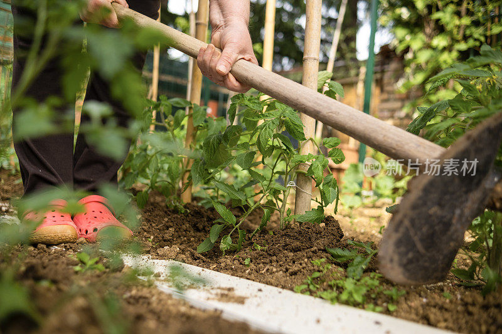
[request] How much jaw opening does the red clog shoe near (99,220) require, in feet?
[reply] The red clog shoe near (99,220) is roughly 0.3 feet across.
